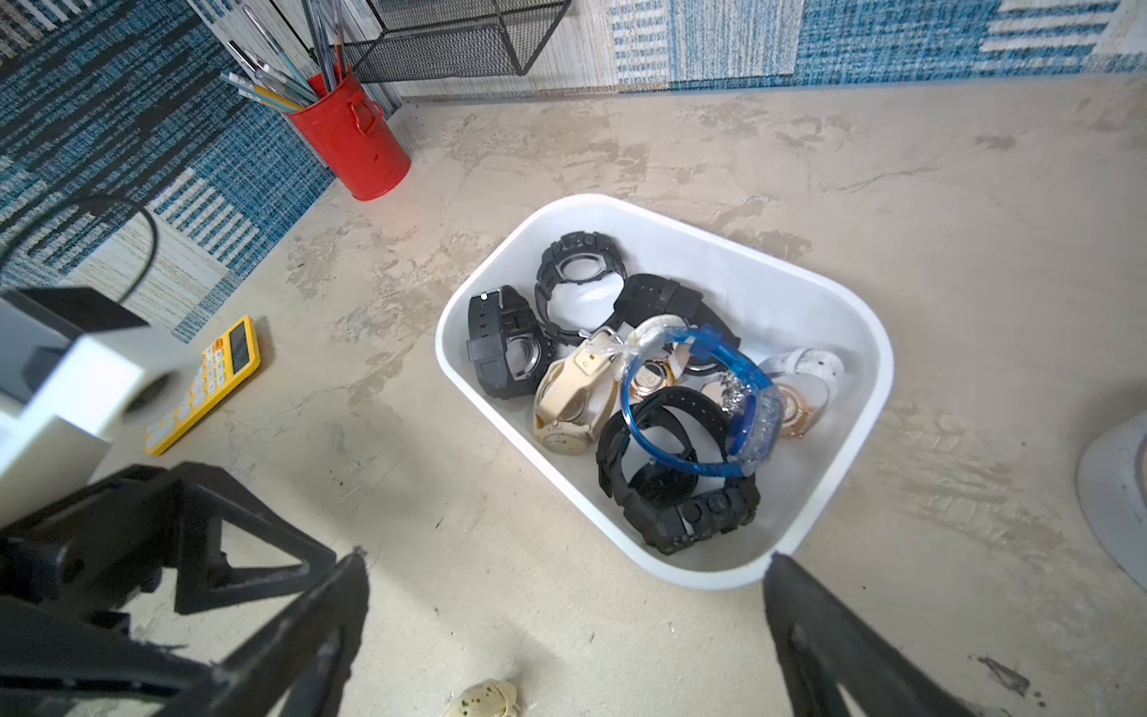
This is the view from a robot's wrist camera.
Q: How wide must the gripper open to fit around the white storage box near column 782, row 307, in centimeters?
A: Just about 16.8 cm.
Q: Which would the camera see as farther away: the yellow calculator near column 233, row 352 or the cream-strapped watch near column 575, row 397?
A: The yellow calculator is deeper.
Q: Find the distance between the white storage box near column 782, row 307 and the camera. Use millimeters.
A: Estimated at 239 mm.
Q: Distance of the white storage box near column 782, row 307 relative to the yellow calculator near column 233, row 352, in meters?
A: Just about 0.528 m.
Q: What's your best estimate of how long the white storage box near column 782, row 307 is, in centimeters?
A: It's about 25.6 cm long.
